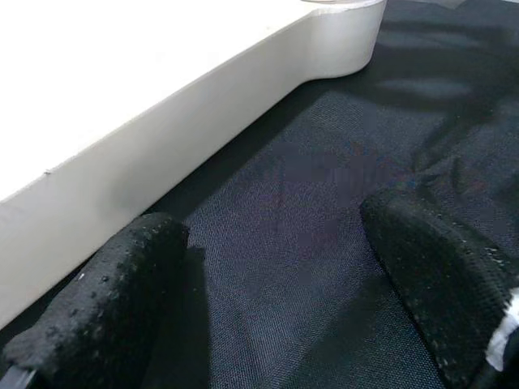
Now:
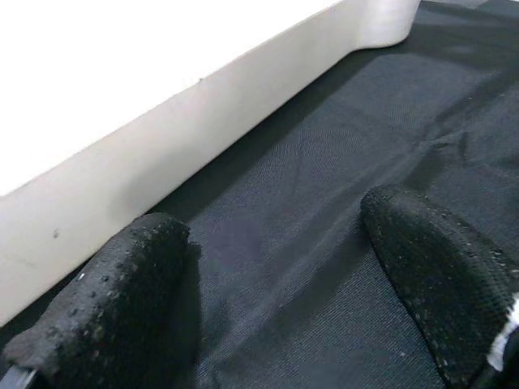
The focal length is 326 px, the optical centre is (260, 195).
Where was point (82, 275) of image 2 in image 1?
on the gripper
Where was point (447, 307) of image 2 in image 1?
on the gripper
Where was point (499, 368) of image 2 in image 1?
on the gripper
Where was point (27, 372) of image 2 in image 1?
on the gripper
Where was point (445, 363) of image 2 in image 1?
on the gripper
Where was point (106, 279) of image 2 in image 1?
on the gripper
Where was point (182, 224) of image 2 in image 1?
on the gripper
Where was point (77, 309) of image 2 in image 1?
on the gripper
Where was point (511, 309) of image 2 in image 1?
on the gripper
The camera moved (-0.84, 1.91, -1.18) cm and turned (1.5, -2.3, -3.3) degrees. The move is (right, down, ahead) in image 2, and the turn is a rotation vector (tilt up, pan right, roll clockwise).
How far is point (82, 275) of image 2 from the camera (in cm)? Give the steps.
Same point in image 1: it moves with the camera, so can't triangulate
Depth ≈ 6.5 cm
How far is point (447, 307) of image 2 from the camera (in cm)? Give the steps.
Same point in image 1: it moves with the camera, so can't triangulate
Depth ≈ 6.8 cm
